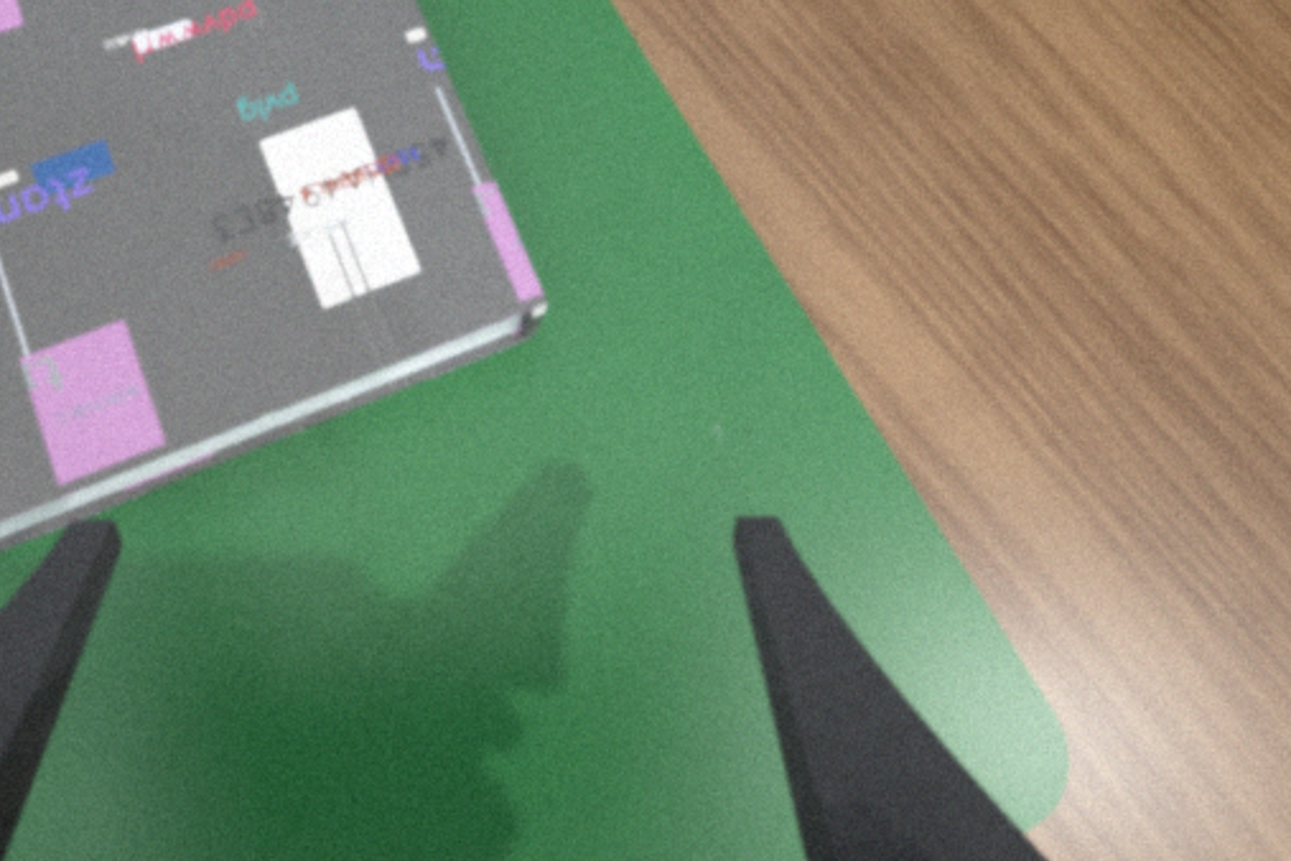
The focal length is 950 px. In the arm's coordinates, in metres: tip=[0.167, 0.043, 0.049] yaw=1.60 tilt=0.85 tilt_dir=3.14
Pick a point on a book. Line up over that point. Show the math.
Book: at (47, 126)
Spot straight below the gripper: (434, 526)
Gap right in the image ≈ -0.056 m
Gap up in the image ≈ 0.057 m
Image right, in the arm's axes = (cos(yaw), sin(yaw)) = (cos(1.60), sin(1.60)) = (-0.029, 1.000)
Image up, in the arm's axes = (-sin(yaw), cos(yaw)) = (-1.000, -0.029)
Move = gap right · image right + gap up · image up = -0.056 · (-0.029, 1.000) + 0.057 · (-1.000, -0.029) = (-0.055, -0.058) m
Goal = tip + move = (0.167, 0.043) + (-0.055, -0.058) = (0.112, -0.015) m
Distance to move = √((-0.055)² + (-0.058)²) = 0.080 m
Lined up before the move (within 0.02 m)? 0.080 ≥ 0.02, so no
